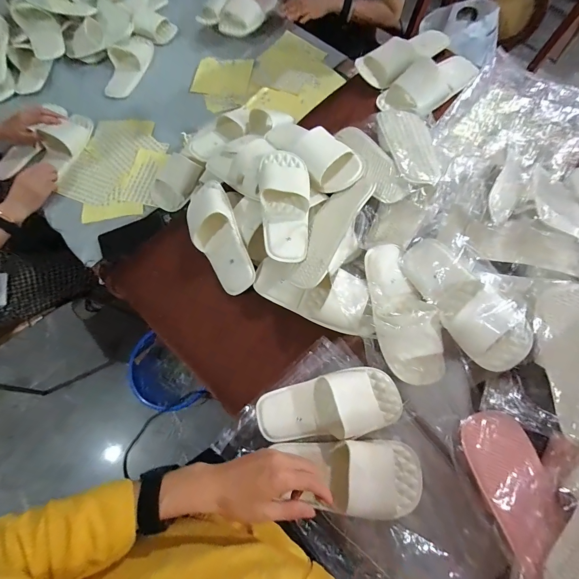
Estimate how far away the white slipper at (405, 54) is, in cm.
76.2
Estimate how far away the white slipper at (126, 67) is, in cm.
97.0
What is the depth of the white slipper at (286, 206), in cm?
57.5
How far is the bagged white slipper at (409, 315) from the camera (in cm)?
52.8
